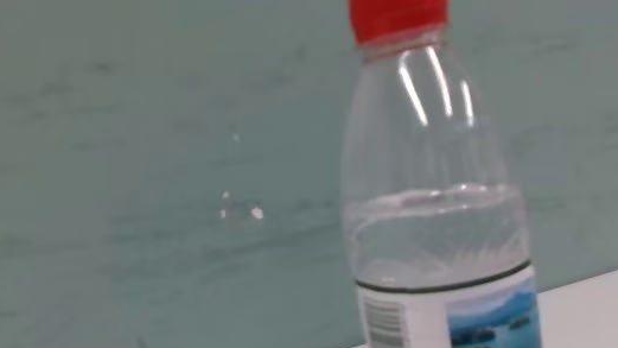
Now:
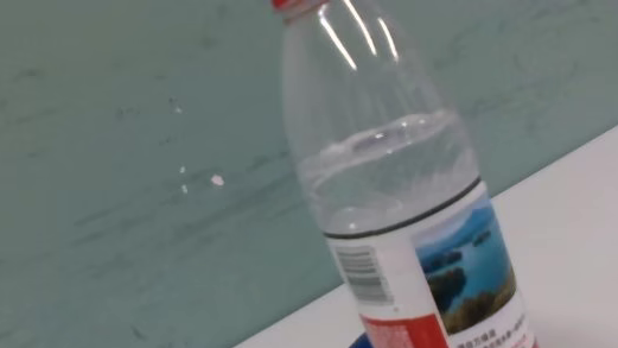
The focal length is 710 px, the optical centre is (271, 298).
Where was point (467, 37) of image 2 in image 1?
[536, 132]
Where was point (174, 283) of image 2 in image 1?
[192, 304]
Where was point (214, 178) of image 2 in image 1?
[254, 211]
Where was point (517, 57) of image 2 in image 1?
[581, 163]
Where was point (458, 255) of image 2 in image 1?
[491, 335]
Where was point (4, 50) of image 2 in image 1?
[82, 41]
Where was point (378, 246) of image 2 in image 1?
[410, 306]
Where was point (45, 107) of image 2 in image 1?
[108, 104]
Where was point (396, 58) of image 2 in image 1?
[471, 122]
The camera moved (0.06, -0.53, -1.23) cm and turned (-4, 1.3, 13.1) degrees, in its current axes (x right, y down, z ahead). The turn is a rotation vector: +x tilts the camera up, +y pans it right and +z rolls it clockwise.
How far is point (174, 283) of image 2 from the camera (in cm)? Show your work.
Same point in image 1: (192, 304)
Lens distortion: small
With the camera's turn undone = (192, 304) rotated by (4, -1.3, -13.1) degrees = (173, 274)
Disparity in y = 274 - 283 = -9 px, too small to triangulate
Depth by eye ≈ 53.9 cm
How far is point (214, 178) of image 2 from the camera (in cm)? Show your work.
Same point in image 1: (254, 211)
Lens distortion: small
With the camera's turn undone = (254, 211) rotated by (4, -1.3, -13.1) degrees = (213, 169)
Disparity in y = 169 - 178 = -9 px, too small to triangulate
Depth by eye ≈ 53.9 cm
